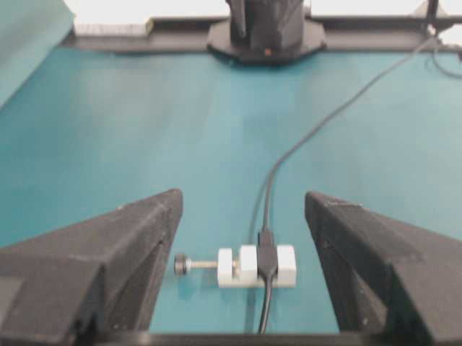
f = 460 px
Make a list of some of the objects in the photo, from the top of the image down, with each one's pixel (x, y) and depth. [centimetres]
black cable: [444, 71]; 66.3 cm
metal screw: [182, 264]; 35.8 cm
white plastic block: [224, 268]; 35.2 cm
white plastic block: [286, 272]; 34.3 cm
black cable: [265, 313]; 32.3 cm

